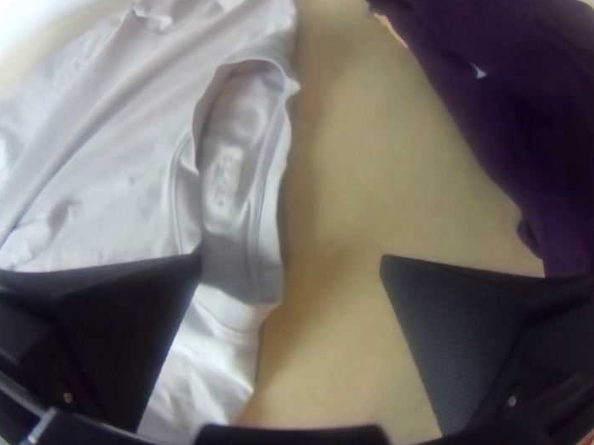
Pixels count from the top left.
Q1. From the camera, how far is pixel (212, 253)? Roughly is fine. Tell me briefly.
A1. 8 inches.

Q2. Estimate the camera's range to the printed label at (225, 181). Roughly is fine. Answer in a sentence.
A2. It's roughly 8 inches from the lens.

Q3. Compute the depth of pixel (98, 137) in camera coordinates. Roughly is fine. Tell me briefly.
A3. 9 inches.

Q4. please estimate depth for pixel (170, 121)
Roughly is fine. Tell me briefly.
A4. Somewhere near 9 inches.

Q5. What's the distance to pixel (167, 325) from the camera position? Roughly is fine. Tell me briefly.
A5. 3 inches or so.

